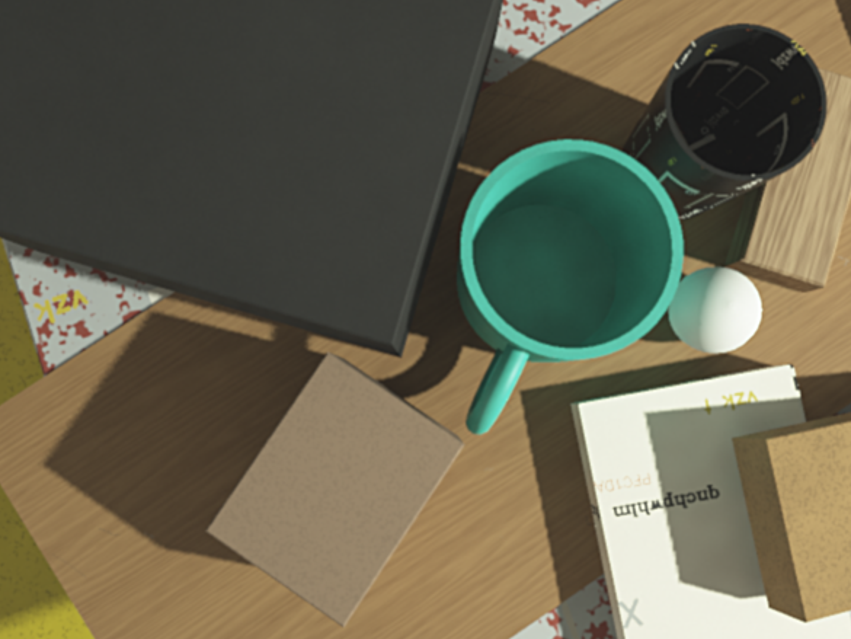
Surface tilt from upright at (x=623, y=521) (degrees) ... 90
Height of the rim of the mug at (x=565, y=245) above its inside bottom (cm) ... 7.7
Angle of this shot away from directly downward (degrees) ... 6
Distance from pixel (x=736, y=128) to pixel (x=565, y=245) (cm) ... 9.5
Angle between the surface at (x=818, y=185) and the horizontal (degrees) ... 0
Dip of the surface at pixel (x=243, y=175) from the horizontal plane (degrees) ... 0
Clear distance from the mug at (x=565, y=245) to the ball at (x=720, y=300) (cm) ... 1.8
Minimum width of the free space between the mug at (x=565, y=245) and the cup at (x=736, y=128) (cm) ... 1.3
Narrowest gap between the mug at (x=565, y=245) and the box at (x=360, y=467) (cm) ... 0.5
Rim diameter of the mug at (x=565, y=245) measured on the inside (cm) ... 7.7
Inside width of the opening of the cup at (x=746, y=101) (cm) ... 5.8
